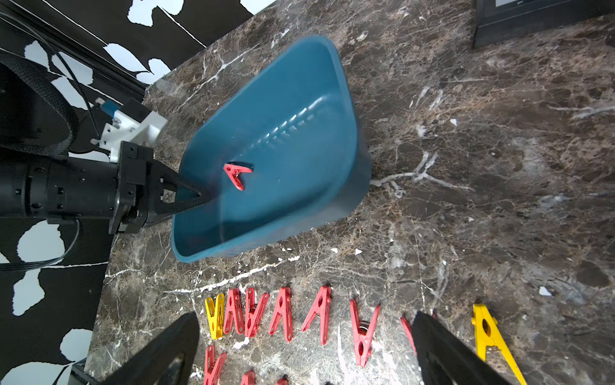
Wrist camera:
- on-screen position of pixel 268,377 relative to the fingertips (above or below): below
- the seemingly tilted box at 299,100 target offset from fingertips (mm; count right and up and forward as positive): (-8, 70, 213)
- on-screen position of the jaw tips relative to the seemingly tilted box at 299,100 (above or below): below
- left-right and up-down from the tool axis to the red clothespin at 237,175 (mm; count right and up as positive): (-100, -26)
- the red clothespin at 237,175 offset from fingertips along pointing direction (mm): 233
